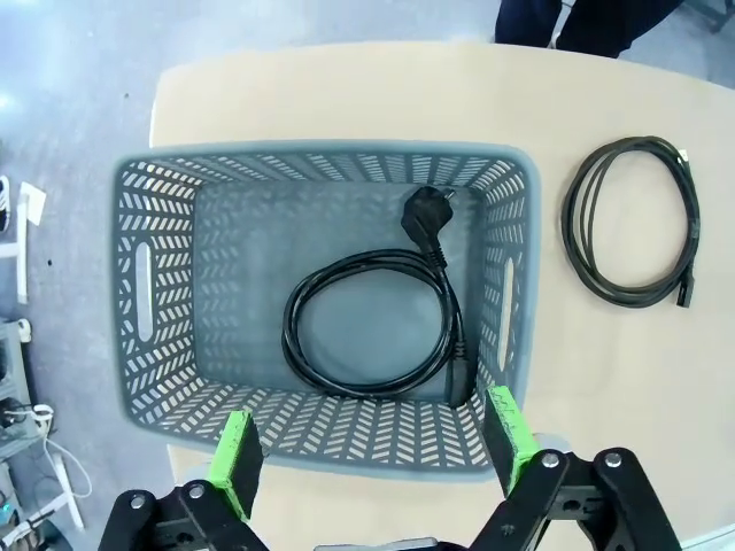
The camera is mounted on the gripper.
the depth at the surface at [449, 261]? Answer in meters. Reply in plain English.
Close to 0.367 m.
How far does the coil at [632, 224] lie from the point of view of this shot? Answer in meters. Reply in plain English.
Roughly 0.345 m.
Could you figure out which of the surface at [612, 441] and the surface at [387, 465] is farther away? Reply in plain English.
It would be the surface at [612, 441].
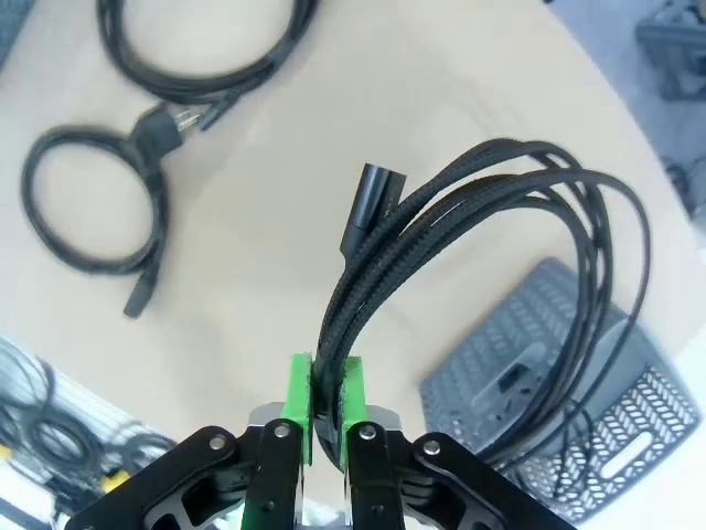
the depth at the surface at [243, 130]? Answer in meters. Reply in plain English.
Close to 0.283 m.
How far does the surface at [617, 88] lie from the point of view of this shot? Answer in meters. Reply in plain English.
Roughly 1.045 m.
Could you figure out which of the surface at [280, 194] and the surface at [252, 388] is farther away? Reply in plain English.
It would be the surface at [252, 388].
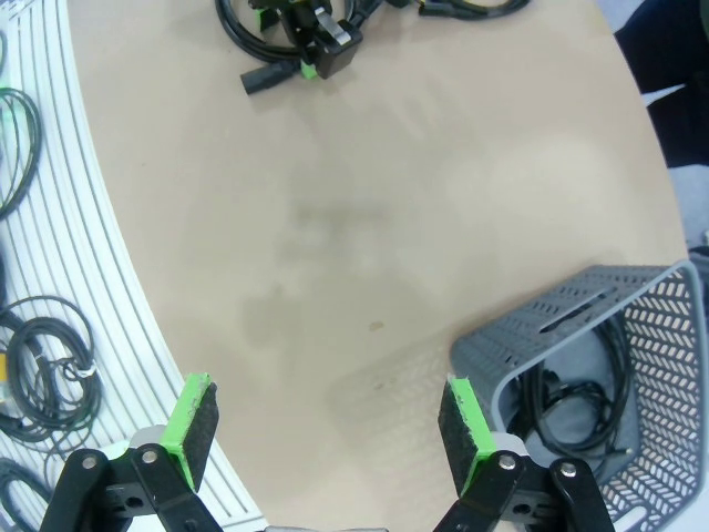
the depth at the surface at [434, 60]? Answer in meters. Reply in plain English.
Close to 0.346 m.
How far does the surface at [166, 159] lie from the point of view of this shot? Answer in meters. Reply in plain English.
Roughly 0.336 m.
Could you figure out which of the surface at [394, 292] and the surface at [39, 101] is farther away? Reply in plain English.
It would be the surface at [39, 101].
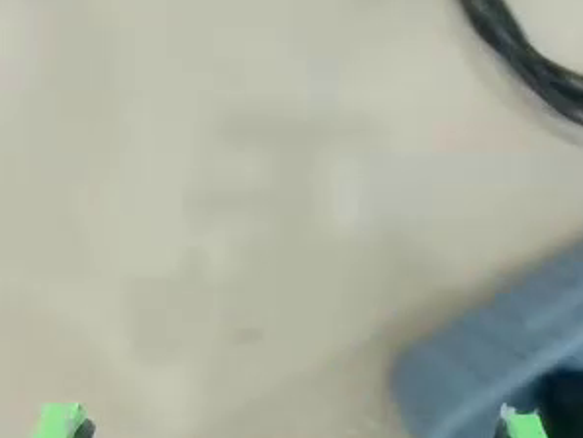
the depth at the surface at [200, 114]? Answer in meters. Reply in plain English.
Close to 0.354 m.
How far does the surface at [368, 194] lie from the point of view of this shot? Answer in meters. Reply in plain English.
Roughly 0.361 m.
